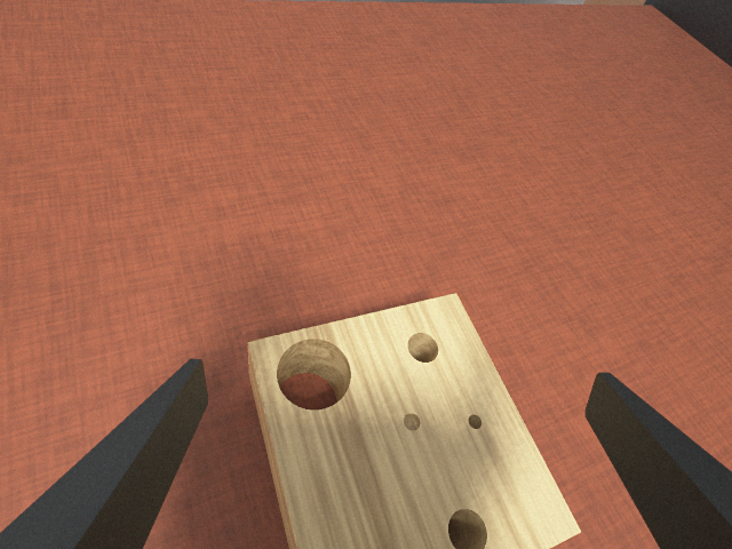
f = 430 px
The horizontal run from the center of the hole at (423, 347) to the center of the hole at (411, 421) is 1.3 inches.
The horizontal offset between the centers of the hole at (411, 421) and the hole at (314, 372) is 1.7 inches.
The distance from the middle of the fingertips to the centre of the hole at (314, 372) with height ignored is 1.2 inches.
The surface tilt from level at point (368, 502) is 0°.
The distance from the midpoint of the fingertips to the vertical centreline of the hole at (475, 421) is 1.9 inches.
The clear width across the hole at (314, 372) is 1.1 inches.
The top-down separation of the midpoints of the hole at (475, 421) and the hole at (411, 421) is 1.0 inches.
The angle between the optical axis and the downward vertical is 36°.
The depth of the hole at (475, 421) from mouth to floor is 0.3 inches.
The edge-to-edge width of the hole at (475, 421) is 0.2 inches.
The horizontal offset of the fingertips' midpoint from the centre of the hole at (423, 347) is 1.9 inches.
